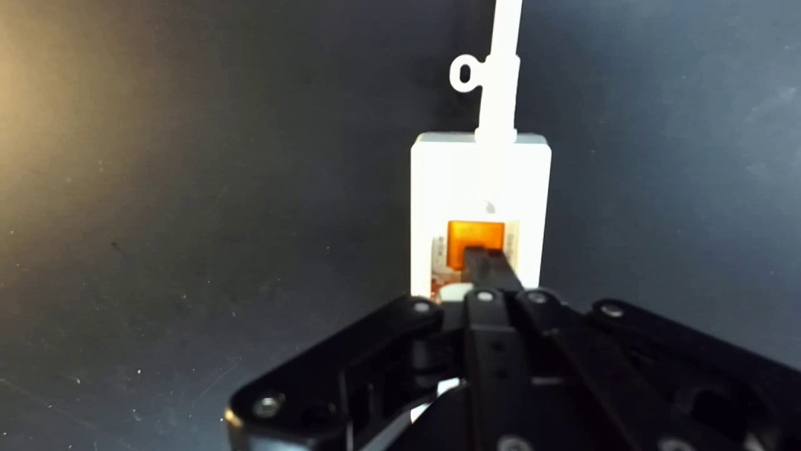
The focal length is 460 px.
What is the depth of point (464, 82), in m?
0.175
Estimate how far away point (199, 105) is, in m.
0.215
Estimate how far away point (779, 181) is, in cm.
18.6
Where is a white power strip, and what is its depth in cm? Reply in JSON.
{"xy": [447, 179], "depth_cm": 17.1}
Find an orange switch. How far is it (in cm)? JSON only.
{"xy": [474, 235], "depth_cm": 17.4}
